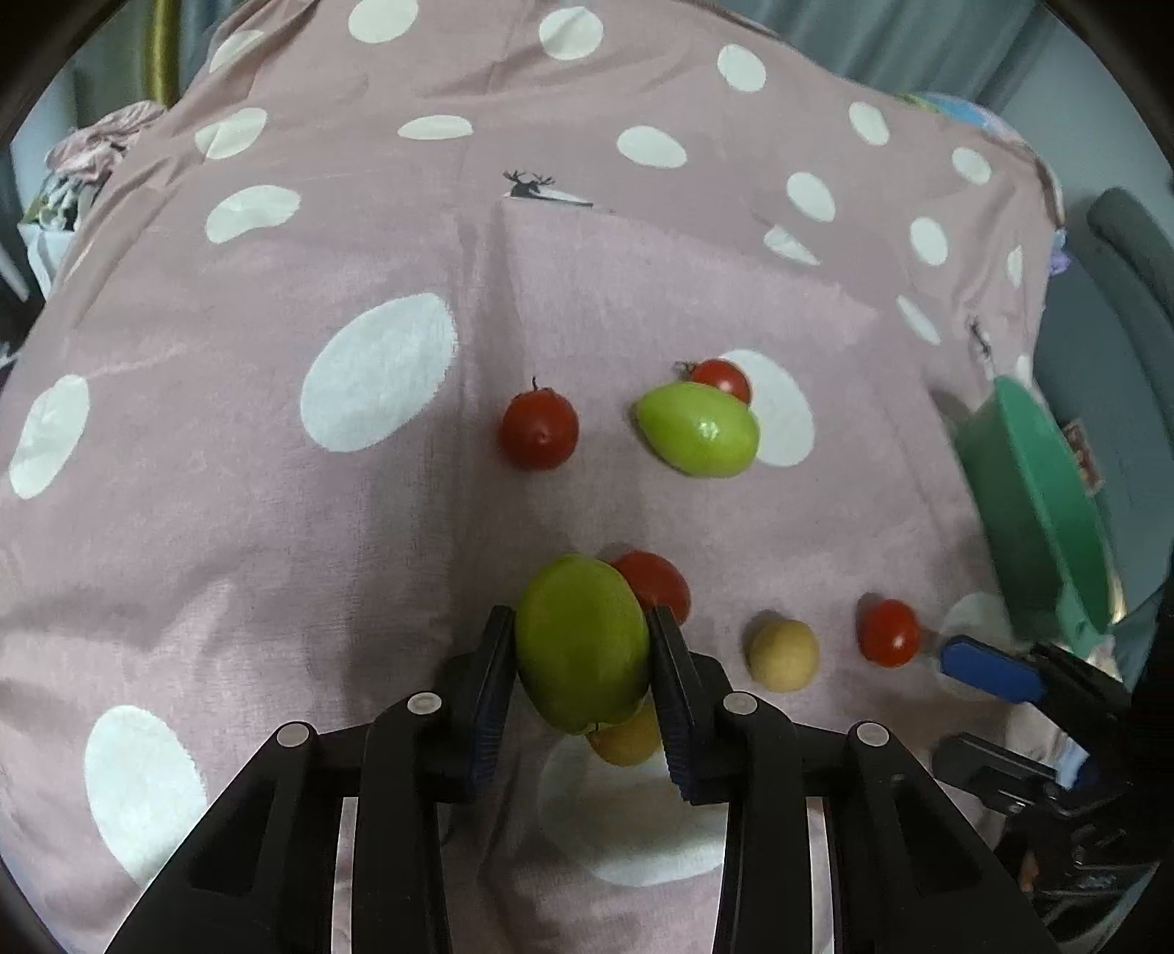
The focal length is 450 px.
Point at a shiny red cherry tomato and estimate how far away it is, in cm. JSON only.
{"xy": [540, 425], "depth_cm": 15.2}
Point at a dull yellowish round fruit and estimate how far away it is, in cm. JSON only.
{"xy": [784, 650], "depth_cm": 14.0}
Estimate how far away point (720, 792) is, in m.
0.07
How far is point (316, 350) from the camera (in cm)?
15.6
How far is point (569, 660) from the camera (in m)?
0.10
